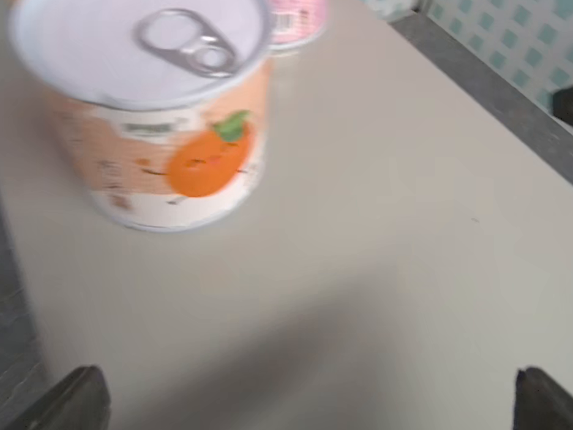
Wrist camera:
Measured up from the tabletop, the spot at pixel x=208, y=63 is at 2.4 in.
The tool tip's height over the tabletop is 1.4 in.
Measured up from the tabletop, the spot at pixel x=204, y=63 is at 2.4 in.
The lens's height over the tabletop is 5.5 in.
